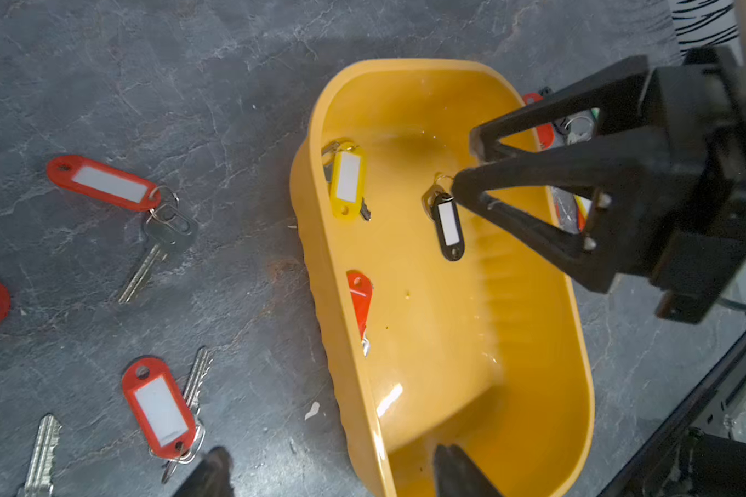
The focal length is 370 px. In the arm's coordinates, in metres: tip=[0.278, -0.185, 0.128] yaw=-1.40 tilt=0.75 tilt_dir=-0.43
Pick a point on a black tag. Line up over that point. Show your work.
Black tag: at (449, 224)
Going straight down, the gripper lands at: (230, 377)
Error right in the image ~ 0.156 m
Error up in the image ~ 0.091 m
Image right, in the arm's axes = (cos(yaw), sin(yaw)) = (cos(-1.40), sin(-1.40)) = (0.170, -0.985)
Image up, in the arm's axes = (-sin(yaw), cos(yaw)) = (0.985, 0.170)
Move = error right * image right + error up * image up = 0.156 * (0.170, -0.985) + 0.091 * (0.985, 0.170) = (0.116, -0.138) m
Target = tip + move = (0.278, -0.185) + (0.116, -0.138) = (0.394, -0.323) m
Distance to move = sqrt(0.116**2 + (-0.138)**2) = 0.180 m
Lined up before the move (within 0.02 m)? 0.180 >= 0.02, so no
